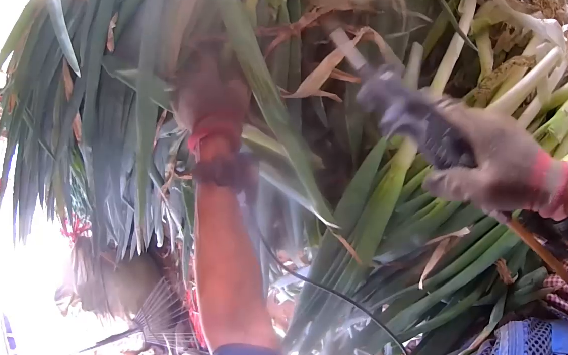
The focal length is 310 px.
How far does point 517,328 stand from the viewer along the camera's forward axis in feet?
0.668

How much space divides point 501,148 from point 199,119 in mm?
322

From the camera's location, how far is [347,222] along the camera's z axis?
455 millimetres

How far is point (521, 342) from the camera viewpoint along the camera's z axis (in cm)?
18.7

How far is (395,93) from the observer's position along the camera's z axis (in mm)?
279

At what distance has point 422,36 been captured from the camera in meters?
0.488

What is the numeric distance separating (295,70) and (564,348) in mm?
500

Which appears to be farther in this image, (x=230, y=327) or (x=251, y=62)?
(x=251, y=62)

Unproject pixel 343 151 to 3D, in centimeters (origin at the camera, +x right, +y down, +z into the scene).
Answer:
(11.0, -4.8, 55.8)

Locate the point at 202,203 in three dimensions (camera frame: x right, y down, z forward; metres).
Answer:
(-0.090, 0.030, 0.332)

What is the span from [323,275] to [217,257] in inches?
8.74

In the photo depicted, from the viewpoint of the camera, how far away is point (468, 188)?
222mm

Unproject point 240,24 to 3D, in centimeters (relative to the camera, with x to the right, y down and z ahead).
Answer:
(-6.4, -20.0, 37.3)

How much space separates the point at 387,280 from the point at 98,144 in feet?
1.557

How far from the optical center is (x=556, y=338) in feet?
0.598

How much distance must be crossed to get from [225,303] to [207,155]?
0.534 ft

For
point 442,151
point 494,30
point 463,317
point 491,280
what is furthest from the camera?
point 494,30

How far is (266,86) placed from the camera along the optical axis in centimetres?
40.2

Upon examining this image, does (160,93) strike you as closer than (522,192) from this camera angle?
No

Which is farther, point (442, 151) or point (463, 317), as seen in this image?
point (463, 317)

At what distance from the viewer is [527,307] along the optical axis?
0.291 metres

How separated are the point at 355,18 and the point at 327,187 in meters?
0.312

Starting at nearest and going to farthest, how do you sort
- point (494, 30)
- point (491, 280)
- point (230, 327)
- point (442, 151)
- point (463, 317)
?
point (442, 151)
point (230, 327)
point (491, 280)
point (463, 317)
point (494, 30)
